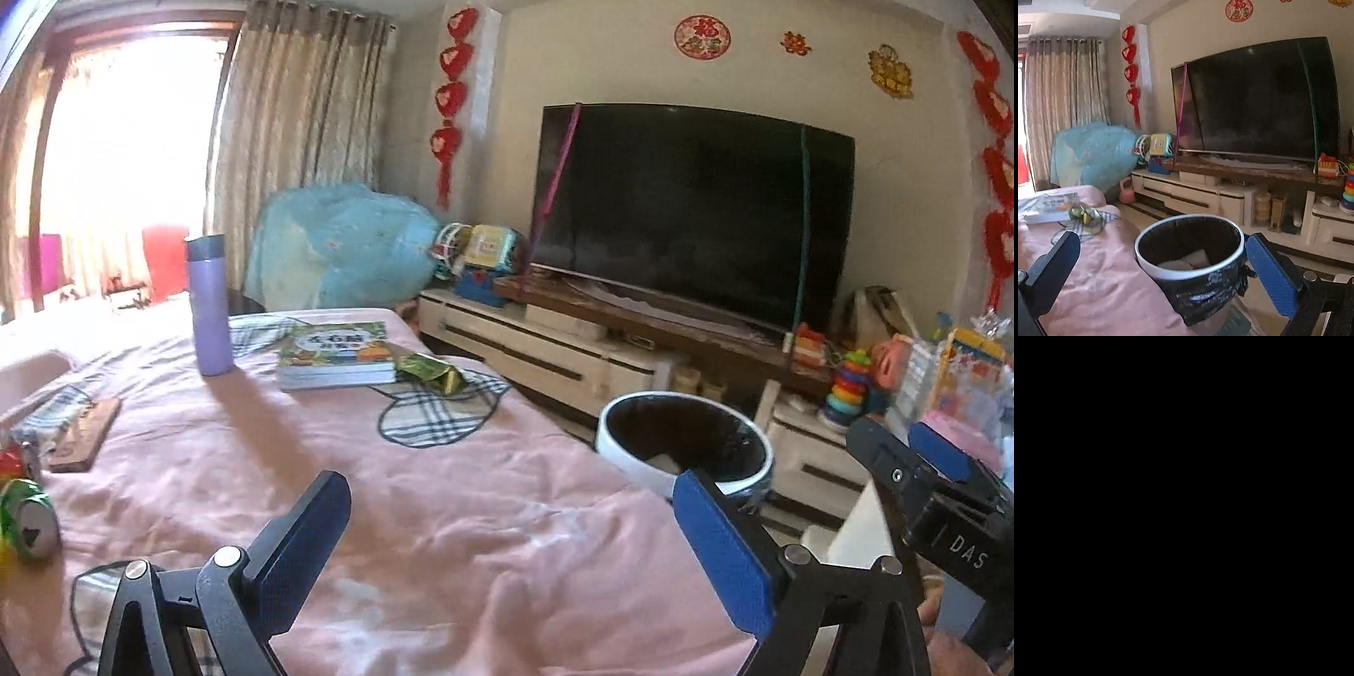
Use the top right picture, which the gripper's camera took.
How far away from the viewer does the white-rimmed trash bin located at (1200,296) sit? Roughly is fine.
The camera is 0.3 m from the white-rimmed trash bin located at (1200,296).
How far away from the viewer does the crumpled green-and-gold wrapper located at (1081,213) sit? Roughly is fine.
The camera is 0.5 m from the crumpled green-and-gold wrapper located at (1081,213).
How far away from the viewer does the spot at pixel (1044,34) sit? Roughly is fine.
The camera is 1.7 m from the spot at pixel (1044,34).
How far away from the viewer does the spot at pixel (1249,158) sit? Roughly is fine.
The camera is 1.3 m from the spot at pixel (1249,158).
